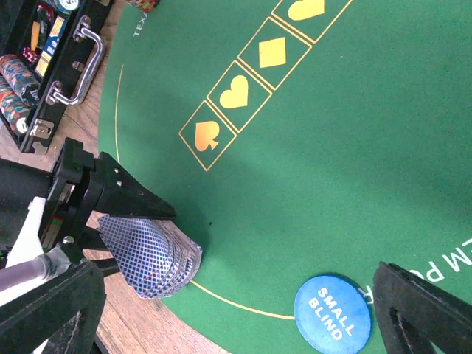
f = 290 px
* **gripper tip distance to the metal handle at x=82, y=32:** 16.2 in.
